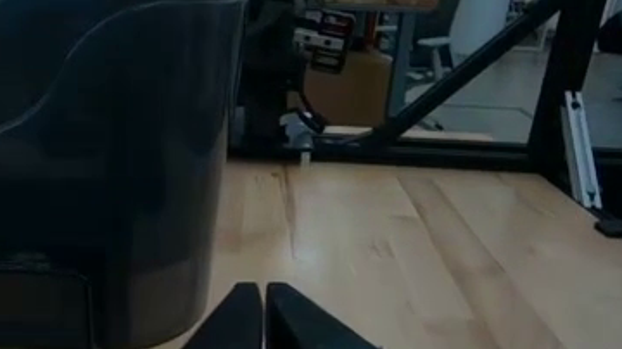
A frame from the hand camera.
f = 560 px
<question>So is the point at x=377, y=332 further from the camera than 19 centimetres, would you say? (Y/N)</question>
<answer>Y</answer>
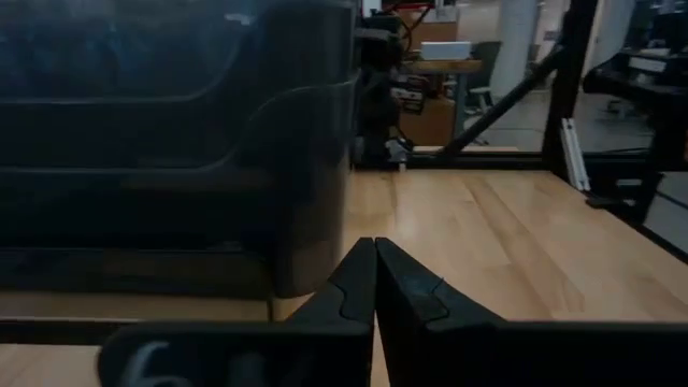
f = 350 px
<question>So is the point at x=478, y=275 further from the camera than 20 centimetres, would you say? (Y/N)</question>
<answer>Y</answer>
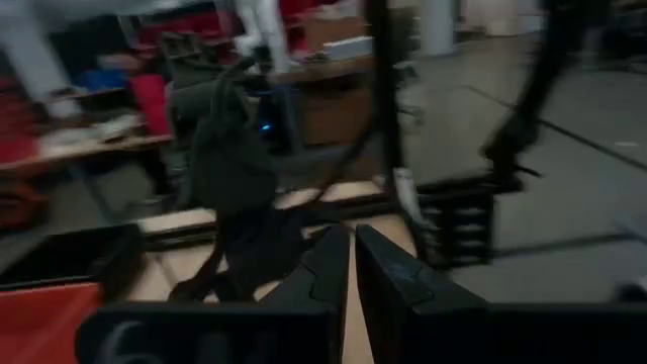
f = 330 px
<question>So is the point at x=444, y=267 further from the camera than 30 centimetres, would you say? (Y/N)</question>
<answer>Y</answer>
